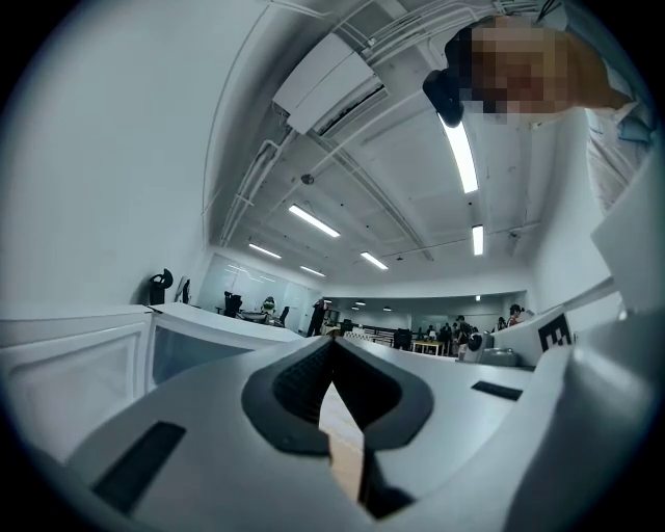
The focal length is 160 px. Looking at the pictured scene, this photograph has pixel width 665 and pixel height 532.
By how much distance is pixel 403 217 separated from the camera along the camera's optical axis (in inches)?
128.88

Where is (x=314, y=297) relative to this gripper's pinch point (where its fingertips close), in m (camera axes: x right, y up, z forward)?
(-0.643, -1.114, 5.146)

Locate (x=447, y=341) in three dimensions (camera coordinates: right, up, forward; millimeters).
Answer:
(3528, -2407, 3925)

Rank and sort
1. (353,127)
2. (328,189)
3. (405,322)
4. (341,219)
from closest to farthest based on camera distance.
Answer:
(353,127) < (328,189) < (341,219) < (405,322)

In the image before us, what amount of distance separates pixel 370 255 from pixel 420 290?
7.072ft

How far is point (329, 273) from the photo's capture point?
586.2 cm

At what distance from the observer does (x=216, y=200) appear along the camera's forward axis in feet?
8.037

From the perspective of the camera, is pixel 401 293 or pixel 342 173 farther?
pixel 401 293

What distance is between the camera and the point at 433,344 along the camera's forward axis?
153.57 inches

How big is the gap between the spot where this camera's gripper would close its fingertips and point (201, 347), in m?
0.361

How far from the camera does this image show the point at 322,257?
6.125 meters

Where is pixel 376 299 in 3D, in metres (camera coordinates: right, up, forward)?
(1.507, -1.253, 5.231)

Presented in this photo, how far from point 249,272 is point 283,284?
120.0 centimetres

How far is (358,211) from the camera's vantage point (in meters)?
3.645

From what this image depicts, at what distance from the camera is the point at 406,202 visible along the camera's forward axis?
2930mm

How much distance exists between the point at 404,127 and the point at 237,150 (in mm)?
2426

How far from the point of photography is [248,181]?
215.5 centimetres

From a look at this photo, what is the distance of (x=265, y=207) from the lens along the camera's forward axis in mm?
4098

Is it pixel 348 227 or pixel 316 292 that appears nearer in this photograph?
pixel 348 227

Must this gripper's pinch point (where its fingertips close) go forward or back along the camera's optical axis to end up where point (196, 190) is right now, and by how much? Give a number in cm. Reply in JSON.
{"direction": "forward", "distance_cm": 119.7}

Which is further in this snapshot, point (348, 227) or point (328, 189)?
point (348, 227)

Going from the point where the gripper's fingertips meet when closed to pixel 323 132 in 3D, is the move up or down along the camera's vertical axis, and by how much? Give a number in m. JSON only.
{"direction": "up", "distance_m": 1.516}

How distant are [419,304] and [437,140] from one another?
184.79 inches

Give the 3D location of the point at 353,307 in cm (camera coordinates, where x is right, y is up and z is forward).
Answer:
(72.5, -151.7, 532.0)

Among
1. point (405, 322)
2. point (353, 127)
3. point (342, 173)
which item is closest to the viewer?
point (353, 127)

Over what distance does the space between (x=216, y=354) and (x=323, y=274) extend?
19.025 feet

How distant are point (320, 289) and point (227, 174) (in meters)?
4.489
